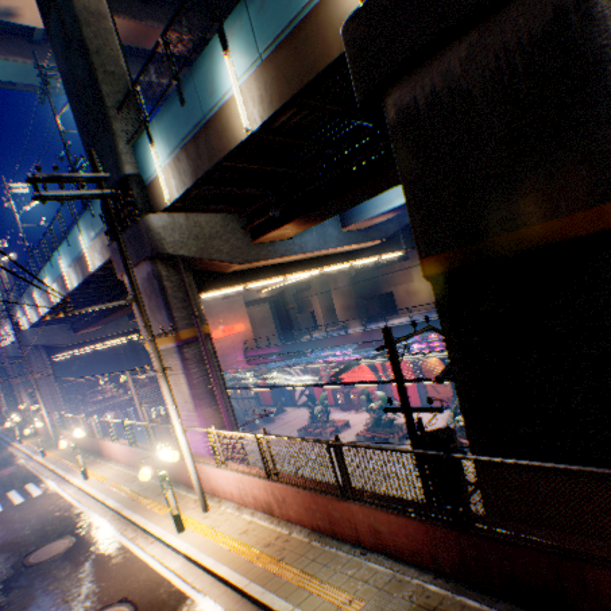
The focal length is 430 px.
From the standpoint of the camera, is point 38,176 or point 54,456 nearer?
point 38,176

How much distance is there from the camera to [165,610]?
7.93 meters

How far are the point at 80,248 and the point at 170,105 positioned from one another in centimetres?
1283

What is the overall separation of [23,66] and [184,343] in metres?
23.5

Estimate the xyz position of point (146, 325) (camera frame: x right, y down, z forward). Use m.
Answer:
(-4.21, 0.60, 11.52)

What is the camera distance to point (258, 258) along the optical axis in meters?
18.2

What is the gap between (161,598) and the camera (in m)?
8.37

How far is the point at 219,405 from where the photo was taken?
54.2 feet

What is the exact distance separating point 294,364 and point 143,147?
60.6ft

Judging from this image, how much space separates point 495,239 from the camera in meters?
6.63

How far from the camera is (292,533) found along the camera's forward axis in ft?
30.1

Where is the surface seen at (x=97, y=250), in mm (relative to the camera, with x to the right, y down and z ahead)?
(-10157, -2553, 21779)

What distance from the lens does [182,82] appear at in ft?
43.3

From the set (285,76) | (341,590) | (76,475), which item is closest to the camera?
(341,590)

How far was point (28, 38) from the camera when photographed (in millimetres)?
28622

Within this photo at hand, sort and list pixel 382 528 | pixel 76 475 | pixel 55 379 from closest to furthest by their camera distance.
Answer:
pixel 382 528
pixel 76 475
pixel 55 379

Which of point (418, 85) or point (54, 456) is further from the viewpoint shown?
point (54, 456)

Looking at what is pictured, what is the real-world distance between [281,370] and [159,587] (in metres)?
21.2

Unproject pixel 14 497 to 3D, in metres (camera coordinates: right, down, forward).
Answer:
(-13.60, 9.00, 19.42)

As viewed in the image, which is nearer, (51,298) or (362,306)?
(51,298)

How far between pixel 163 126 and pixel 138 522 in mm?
12203

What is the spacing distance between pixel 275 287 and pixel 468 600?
5369 centimetres

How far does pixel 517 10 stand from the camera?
5.97 meters
